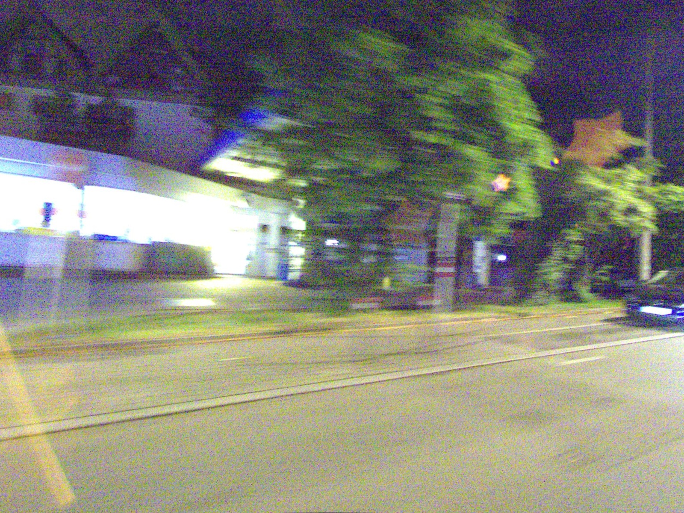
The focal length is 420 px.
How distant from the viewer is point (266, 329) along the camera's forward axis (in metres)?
7.55

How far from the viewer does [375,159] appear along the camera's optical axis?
6585 millimetres

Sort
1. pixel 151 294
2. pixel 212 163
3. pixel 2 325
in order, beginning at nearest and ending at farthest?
pixel 2 325 < pixel 151 294 < pixel 212 163

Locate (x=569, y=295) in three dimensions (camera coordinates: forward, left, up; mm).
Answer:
(14580, -7774, -1283)

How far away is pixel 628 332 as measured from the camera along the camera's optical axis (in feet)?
29.8

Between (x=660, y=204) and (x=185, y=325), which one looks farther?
(x=660, y=204)

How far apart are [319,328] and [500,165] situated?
4.88 metres

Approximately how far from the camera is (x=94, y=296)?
10.4 meters

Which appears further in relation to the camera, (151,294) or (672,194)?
(672,194)

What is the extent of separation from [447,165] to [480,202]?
224 cm

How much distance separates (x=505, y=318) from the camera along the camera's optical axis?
10.4 m

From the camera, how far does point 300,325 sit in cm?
791

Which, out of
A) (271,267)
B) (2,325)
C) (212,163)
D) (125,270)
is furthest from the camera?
(271,267)

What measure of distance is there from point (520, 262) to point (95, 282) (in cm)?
1299

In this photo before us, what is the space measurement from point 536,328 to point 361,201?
4849 millimetres

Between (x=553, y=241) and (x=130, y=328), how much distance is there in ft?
36.1

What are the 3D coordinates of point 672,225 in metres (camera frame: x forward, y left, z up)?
(17.25, -13.26, 1.17)

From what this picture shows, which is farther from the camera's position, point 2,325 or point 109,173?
point 109,173

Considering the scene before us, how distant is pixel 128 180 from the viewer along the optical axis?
15877 millimetres

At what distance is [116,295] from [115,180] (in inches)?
259

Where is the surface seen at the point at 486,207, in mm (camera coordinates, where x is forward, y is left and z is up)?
(8746, -2971, 979)

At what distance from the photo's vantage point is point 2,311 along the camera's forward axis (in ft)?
27.3

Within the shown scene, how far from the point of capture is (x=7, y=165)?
13.9 meters
